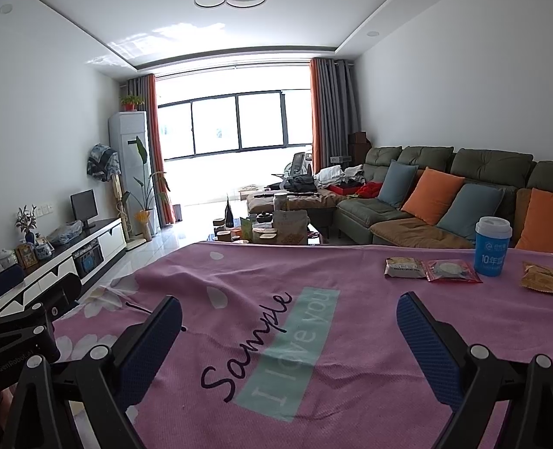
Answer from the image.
Is the spot at <367, 137> set back farther from the camera than the spot at <236, 326>? Return a boolean.
true
Estimate how far from the lens the spot at <416, 70> is. Use feet.
6.7 ft
Which has the larger distance to the camera, the spot at <205, 101> or the spot at <178, 211>?
the spot at <205, 101>
Is the spot at <194, 227> farther from the camera than the spot at <228, 91>, or is it the other way around?
the spot at <228, 91>
